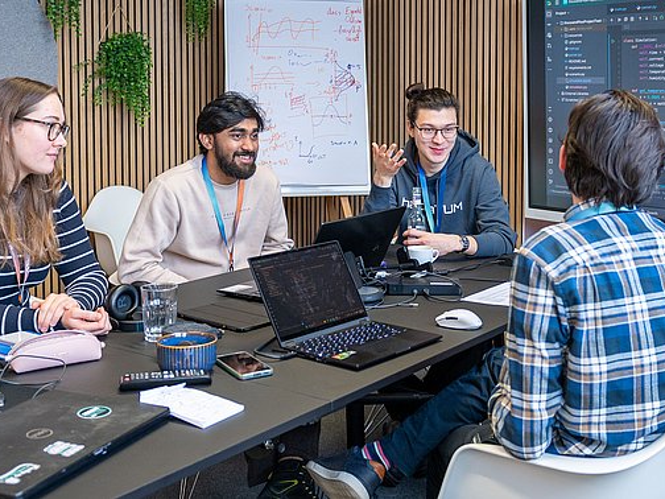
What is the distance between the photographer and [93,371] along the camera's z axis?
2303 millimetres

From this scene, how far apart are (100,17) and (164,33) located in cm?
44

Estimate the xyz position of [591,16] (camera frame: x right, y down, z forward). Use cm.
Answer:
(135, -121, 479)

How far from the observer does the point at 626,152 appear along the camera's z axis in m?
2.03

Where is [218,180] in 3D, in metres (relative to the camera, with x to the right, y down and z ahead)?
(-0.49, -0.30, 3.99)

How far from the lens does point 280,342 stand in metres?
2.47

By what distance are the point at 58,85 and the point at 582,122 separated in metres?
4.25

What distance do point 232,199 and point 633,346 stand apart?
2.38 m

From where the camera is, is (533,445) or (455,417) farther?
(455,417)

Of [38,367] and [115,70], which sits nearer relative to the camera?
[38,367]

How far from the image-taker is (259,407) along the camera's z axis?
2.02 metres

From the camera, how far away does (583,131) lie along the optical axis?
2050mm

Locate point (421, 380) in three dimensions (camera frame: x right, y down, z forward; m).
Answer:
(0.36, 0.53, 3.75)

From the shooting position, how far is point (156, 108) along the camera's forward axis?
6078 millimetres

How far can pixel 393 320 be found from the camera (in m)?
2.85

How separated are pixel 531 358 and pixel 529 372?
31 mm

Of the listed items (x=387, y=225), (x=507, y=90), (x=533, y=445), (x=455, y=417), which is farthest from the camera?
(x=507, y=90)

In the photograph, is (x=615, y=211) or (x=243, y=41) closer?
(x=615, y=211)

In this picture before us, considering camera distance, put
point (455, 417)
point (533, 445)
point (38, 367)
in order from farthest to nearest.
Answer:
point (455, 417) → point (38, 367) → point (533, 445)

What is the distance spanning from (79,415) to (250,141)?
87.8 inches

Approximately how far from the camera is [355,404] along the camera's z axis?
3415 mm

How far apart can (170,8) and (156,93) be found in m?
0.55

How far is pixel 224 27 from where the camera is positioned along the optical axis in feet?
19.2
